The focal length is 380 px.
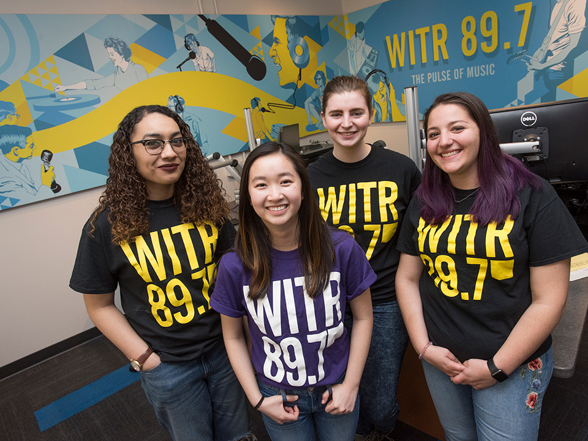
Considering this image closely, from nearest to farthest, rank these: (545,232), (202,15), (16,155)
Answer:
(545,232) < (16,155) < (202,15)

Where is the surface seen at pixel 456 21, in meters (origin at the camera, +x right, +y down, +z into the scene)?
(1.61, -1.97, 3.73)

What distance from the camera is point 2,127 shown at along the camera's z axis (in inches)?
100

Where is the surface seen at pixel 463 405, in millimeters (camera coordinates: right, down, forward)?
(519, 567, 1155)

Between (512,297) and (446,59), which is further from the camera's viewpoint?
(446,59)

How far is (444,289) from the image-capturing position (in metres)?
1.11

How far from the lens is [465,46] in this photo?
3.74 metres

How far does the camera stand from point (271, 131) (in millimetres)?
4129

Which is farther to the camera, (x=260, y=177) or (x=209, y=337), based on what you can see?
(x=209, y=337)

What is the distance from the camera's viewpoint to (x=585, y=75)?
308 centimetres

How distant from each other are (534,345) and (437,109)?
0.70 meters

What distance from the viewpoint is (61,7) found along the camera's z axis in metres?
2.75

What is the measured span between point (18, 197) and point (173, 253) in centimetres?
216

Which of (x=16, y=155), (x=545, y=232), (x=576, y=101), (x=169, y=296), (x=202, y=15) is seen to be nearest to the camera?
(x=545, y=232)

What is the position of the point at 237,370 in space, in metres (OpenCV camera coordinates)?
(-0.17, 0.45, 1.13)

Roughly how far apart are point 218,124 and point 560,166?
279 cm

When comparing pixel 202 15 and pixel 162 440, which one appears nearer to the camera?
pixel 162 440

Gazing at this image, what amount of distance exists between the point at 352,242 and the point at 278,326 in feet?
1.04

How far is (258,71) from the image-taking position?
3.94m

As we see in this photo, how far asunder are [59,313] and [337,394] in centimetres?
268

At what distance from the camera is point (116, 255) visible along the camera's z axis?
1153 mm

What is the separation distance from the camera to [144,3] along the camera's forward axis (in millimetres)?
3120

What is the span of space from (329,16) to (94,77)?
114 inches
